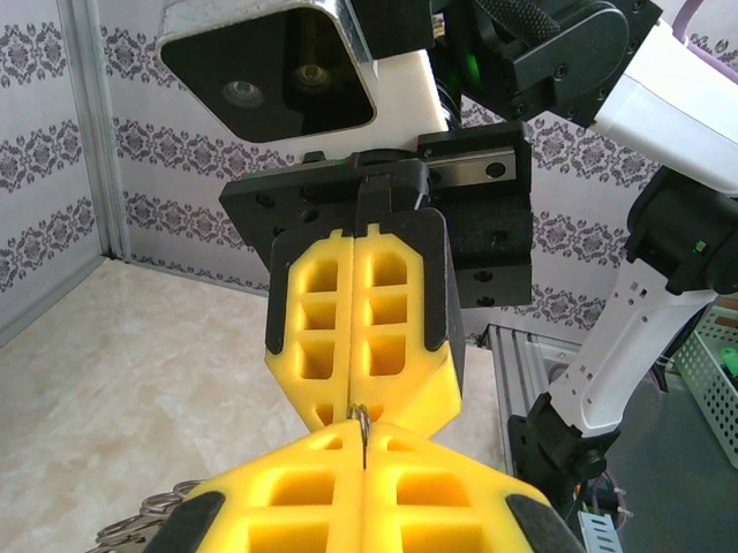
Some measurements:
The real-world distance between the spot at pixel (x=562, y=203) and the spot at pixel (x=614, y=275) is approximately 16.4 cm.
The depth at the spot at pixel (x=614, y=275) is 74.9 cm.
The distance from the spot at pixel (x=100, y=366) to the spot at pixel (x=539, y=167) is 68.8 cm.
In camera coordinates, the spot at pixel (x=100, y=366) has a depth of 61.7 cm.
The camera sees the spot at pixel (x=562, y=203) at a depth of 69.9 cm.
